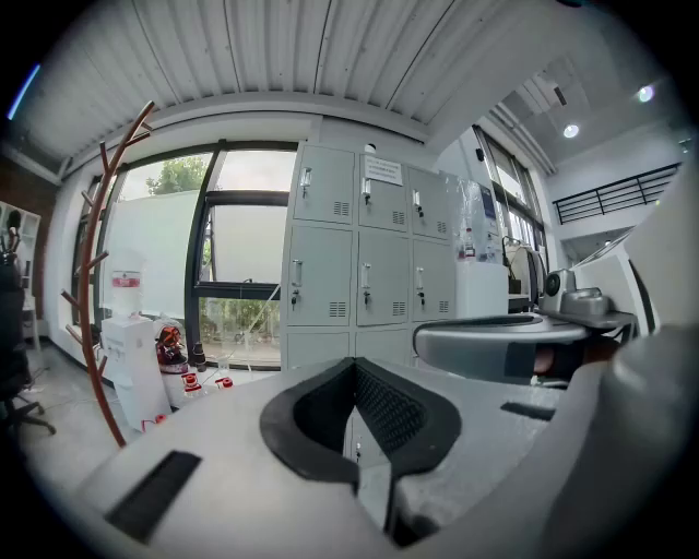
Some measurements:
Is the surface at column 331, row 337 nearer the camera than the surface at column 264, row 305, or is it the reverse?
the surface at column 331, row 337
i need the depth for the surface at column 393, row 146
about 136.6 cm
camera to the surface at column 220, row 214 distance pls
about 126.4 cm
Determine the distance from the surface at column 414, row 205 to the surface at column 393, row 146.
about 107.8 cm
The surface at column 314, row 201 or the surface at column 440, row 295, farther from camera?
the surface at column 440, row 295
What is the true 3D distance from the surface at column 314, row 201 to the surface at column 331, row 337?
about 60.0 cm
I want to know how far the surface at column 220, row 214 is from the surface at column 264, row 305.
about 97.3 cm
